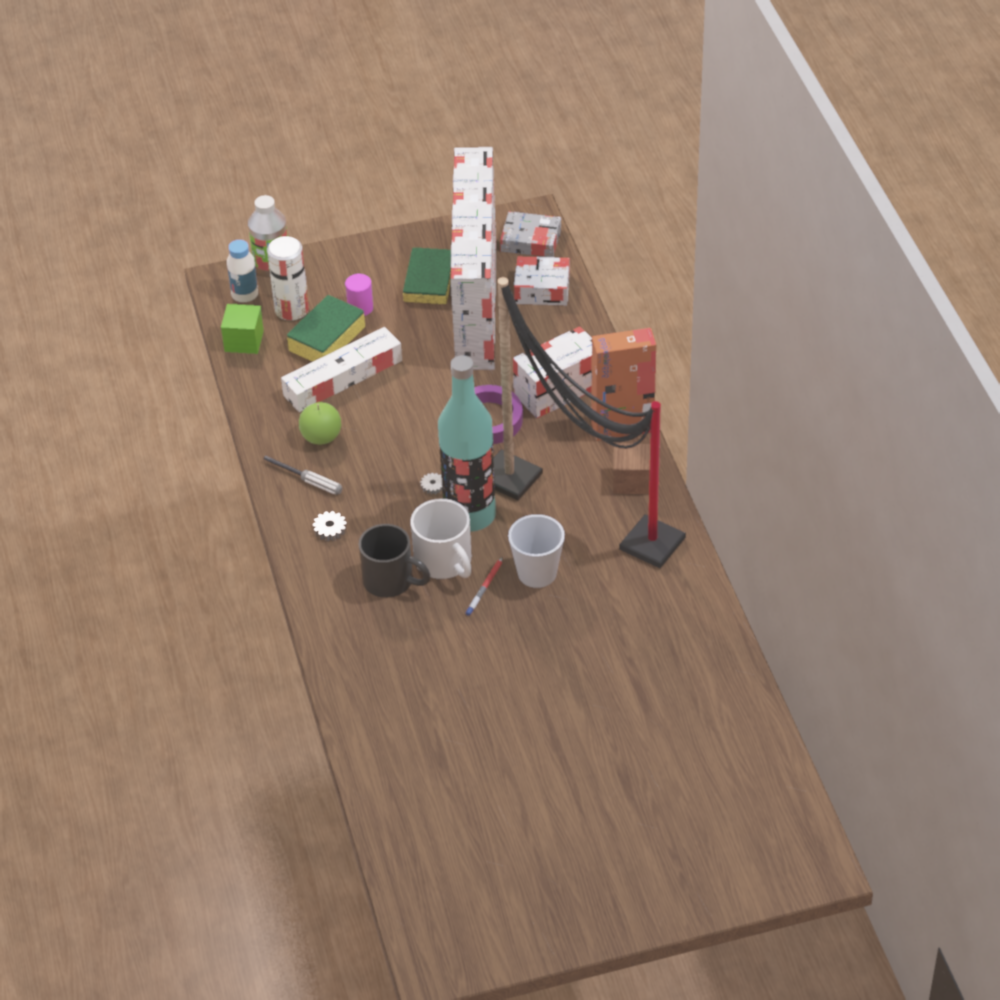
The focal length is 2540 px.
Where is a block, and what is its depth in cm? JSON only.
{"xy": [631, 469], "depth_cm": 366.9}
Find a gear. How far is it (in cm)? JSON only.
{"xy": [429, 486], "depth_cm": 371.8}
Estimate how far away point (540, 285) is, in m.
3.966
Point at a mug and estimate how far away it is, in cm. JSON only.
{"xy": [442, 538], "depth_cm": 365.3}
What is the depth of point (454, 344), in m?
3.855
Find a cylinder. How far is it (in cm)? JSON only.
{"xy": [360, 292], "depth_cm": 394.6}
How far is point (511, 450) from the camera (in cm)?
368.5
